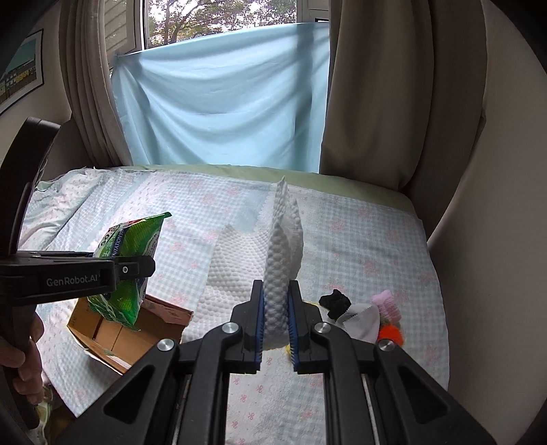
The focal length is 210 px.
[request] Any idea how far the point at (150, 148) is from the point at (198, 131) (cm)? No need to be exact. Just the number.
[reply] 44
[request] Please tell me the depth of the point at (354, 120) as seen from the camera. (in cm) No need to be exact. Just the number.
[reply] 60
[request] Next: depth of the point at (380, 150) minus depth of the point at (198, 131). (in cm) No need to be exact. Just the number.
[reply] -36
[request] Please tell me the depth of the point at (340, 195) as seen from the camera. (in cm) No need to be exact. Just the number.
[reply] 69
